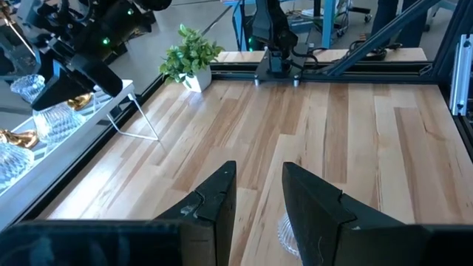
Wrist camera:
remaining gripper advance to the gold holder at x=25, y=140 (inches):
10
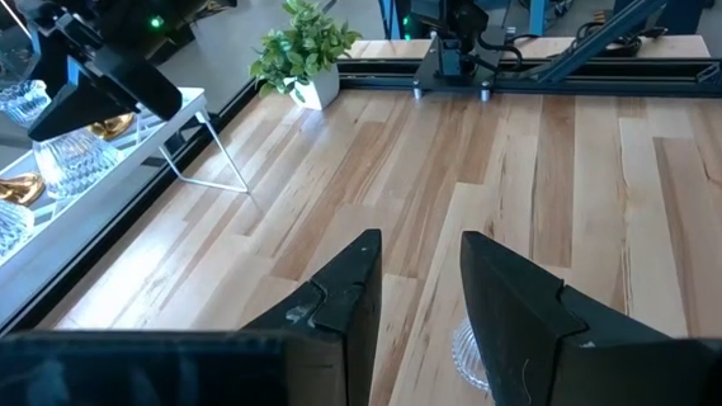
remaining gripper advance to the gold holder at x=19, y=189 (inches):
10
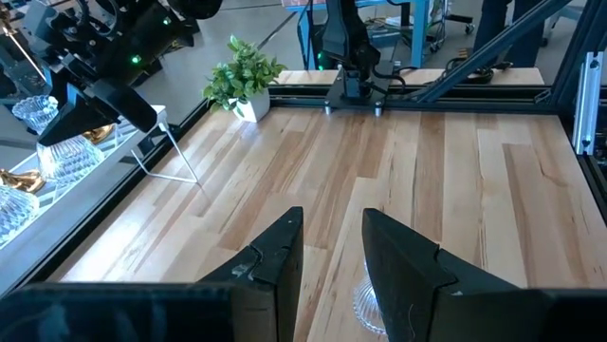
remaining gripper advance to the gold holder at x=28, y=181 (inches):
10
